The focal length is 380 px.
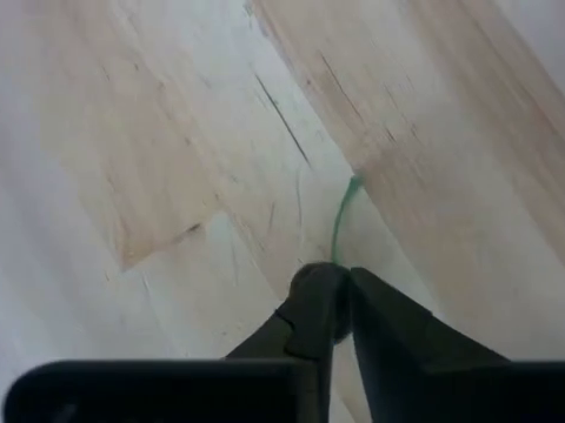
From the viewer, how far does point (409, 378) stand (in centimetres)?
6.1

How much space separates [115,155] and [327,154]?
0.249 feet

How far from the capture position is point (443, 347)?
0.197 feet

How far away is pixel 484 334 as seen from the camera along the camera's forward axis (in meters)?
0.125

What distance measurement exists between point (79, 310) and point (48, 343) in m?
0.017

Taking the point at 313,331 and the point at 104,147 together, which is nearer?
the point at 313,331

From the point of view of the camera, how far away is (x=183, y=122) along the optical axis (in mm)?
138

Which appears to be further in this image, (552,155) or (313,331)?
(552,155)

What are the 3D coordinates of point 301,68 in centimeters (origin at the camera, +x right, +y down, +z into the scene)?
(0.7, -5.0, 13.4)

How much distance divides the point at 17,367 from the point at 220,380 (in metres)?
0.147

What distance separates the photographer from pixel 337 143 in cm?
13.2

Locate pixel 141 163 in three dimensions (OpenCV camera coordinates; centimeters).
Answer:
(-5.0, -1.7, 14.0)

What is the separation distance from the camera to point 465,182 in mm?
127

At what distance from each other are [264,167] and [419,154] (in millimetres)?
54

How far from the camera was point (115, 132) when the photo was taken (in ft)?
0.462

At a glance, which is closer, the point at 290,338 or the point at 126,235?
the point at 290,338

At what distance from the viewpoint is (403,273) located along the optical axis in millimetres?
128

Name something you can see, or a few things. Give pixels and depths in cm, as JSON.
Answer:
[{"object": "dark berry", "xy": [319, 280], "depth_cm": 9.4}, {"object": "thin green stem", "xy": [338, 223], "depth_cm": 13.1}]
